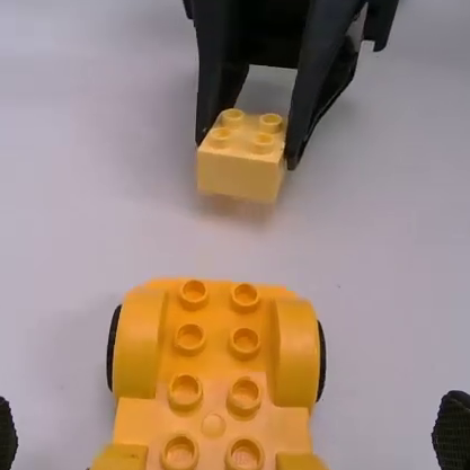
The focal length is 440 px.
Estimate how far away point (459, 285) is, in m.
0.181
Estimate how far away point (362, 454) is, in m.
0.134
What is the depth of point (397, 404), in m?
0.145
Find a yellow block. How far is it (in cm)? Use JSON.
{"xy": [240, 156], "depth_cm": 17.0}
